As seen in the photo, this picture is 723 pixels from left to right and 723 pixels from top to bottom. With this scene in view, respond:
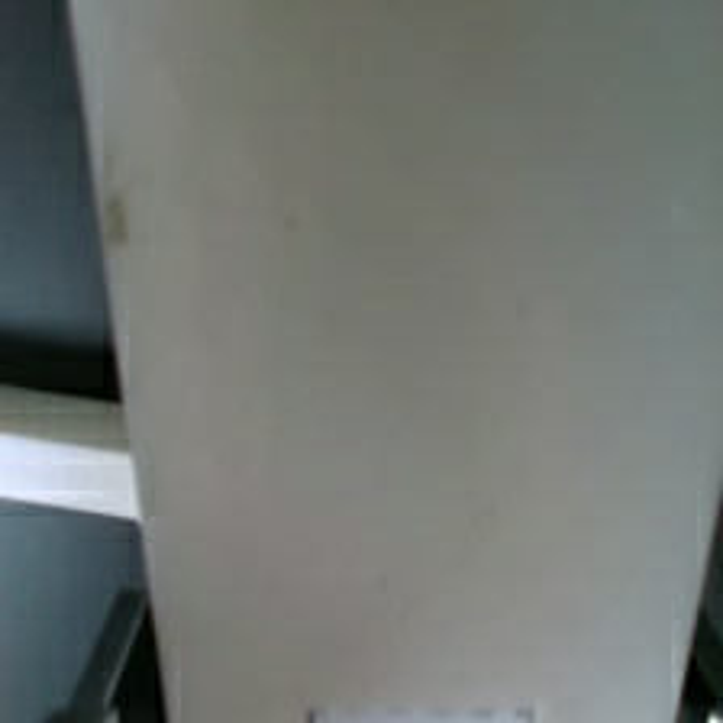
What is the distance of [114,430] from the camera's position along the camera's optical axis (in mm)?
270

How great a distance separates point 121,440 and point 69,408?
0.099ft

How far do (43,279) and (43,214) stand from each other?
1.9cm

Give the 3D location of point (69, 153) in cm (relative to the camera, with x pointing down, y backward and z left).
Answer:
(-5.5, -24.9, 14.4)

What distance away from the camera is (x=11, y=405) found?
26.5 centimetres

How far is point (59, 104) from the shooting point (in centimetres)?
24.3

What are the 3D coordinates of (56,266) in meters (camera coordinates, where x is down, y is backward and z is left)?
(-0.026, -0.260, 0.157)

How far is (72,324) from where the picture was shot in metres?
0.266

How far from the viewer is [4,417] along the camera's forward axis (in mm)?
262

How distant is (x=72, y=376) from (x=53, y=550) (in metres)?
0.064

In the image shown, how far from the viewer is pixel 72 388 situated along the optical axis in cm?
27.3

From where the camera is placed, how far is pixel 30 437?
0.263 metres

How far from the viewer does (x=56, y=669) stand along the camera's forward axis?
1.017ft

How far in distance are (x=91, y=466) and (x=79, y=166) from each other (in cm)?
8.6

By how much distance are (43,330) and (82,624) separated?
103 millimetres

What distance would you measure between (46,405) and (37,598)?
0.076m

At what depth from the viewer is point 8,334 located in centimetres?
26.4

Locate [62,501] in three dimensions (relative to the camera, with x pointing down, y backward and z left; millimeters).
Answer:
(43, -271, 161)
